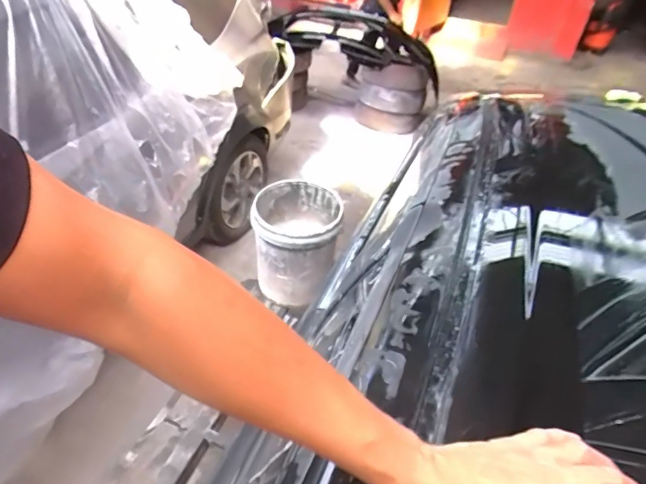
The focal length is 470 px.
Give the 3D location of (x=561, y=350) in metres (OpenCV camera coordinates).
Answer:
(0.568, 0.260, 1.157)

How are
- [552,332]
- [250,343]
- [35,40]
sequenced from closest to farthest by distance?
[250,343] → [552,332] → [35,40]

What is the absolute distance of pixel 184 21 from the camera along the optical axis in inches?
73.62

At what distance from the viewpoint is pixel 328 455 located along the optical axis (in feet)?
1.08

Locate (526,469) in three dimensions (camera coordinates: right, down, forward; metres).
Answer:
(0.140, 0.157, 0.334)

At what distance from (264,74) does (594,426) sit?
2.30m

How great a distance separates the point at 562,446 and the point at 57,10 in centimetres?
168.1

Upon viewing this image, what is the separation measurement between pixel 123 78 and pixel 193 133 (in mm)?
349

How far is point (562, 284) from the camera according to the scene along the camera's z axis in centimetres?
132.0

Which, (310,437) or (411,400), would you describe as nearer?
(310,437)

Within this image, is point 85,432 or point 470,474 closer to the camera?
point 470,474

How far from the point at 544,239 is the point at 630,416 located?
110.4cm

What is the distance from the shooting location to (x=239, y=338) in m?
0.29

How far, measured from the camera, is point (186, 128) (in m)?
1.83

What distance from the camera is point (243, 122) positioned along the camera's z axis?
2.14 meters

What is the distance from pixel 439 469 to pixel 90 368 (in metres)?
1.43

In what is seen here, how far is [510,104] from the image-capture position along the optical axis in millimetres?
1031

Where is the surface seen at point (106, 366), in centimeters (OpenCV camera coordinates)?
(-92.1, 53.0, 194.5)

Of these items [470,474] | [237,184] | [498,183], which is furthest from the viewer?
[237,184]

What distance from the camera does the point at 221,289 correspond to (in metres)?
0.30

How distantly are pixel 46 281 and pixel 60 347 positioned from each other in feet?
4.69

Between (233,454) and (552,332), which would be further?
(552,332)

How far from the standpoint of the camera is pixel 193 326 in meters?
0.28
